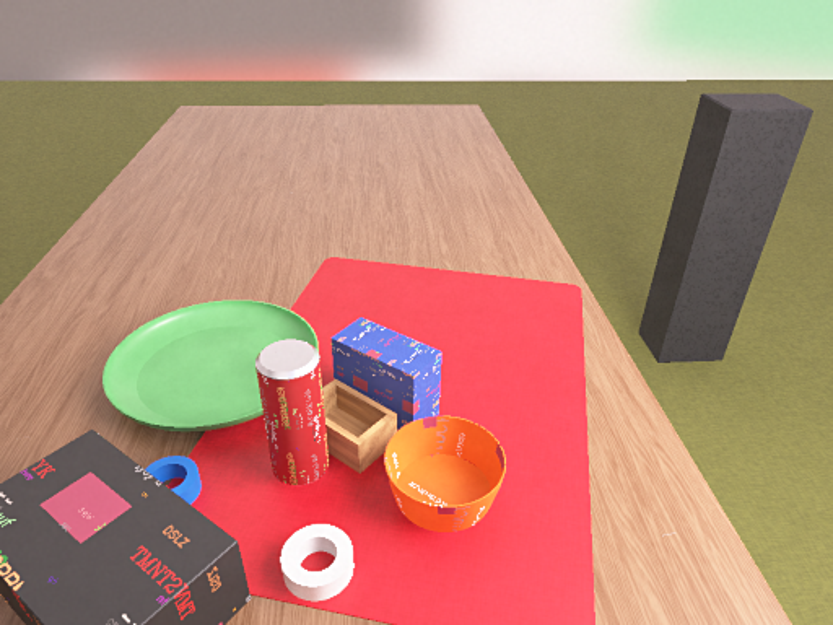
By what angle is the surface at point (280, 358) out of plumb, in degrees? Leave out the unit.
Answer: 90
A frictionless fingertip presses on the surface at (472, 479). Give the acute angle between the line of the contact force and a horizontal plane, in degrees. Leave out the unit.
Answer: 90
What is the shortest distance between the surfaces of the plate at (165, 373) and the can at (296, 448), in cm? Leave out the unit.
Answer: 4.3
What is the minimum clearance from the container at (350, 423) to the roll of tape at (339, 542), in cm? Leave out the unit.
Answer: 7.5
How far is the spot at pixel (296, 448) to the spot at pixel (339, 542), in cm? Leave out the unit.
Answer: 8.9
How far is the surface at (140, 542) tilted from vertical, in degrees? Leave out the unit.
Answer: 90
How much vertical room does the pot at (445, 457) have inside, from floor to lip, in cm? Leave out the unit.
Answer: 4.2
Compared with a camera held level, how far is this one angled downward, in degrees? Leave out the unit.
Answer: 33
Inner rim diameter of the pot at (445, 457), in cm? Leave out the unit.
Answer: 10.4
